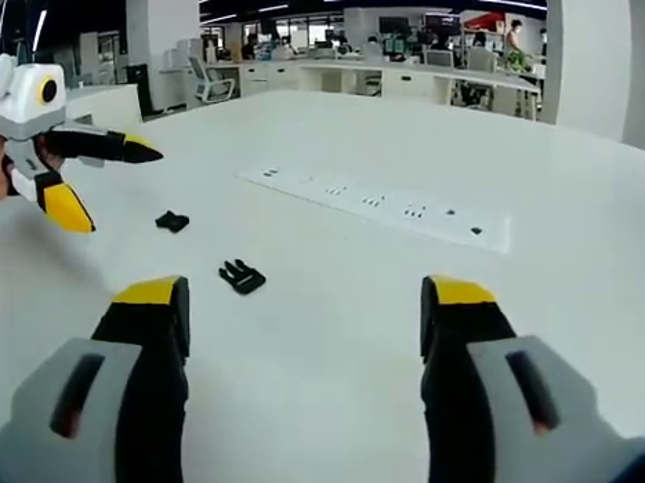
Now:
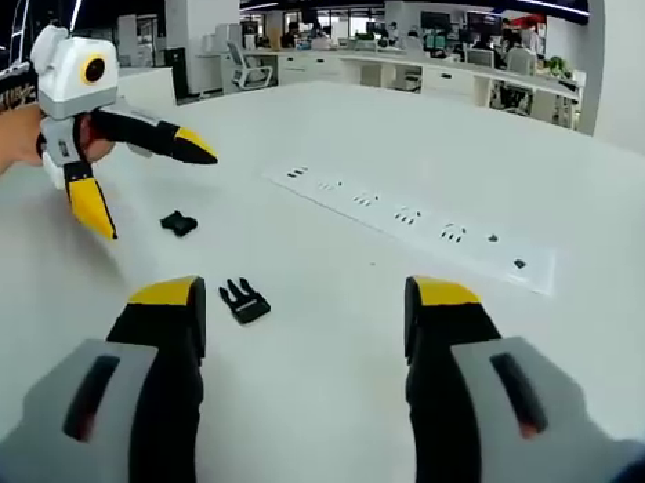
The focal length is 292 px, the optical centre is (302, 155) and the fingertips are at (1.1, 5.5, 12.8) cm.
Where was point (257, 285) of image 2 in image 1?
[251, 263]
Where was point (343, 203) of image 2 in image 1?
[316, 194]
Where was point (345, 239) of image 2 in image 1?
[322, 222]
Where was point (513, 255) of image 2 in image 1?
[470, 224]
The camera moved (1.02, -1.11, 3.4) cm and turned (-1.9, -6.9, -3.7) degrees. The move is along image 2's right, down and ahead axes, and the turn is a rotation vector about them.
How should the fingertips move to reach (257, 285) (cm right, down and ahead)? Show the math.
In image 1: (251, 263)
Lens distortion: too large to triangulate
Estimated depth: about 16.3 cm
Right of the camera: about -2.7 cm
Down from the camera: about 7.9 cm
From the fingertips = (right, down, depth) - fingertips = (-2.7, 7.9, 16.3) - (1.1, 5.5, 12.8) = (-3.8, 2.4, 3.5) cm
Would closing now pinch that exact spot? no
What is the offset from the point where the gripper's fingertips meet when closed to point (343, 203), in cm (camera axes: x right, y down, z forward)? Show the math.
In image 1: (316, 194)
Lens distortion: too large to triangulate
Estimated depth: about 24.9 cm
Right of the camera = (x - centre x) * depth / focal length = (343 - 302) * 24.9 / 292 = 3.5 cm
Down from the camera = (y - centre y) * depth / focal length = (203 - 155) * 24.9 / 292 = 4.1 cm
From the fingertips = (right, down, depth) - fingertips = (3.5, 4.1, 24.9) - (1.1, 5.5, 12.8) = (2.4, -1.4, 12.1) cm
Would closing now pinch that exact spot? no
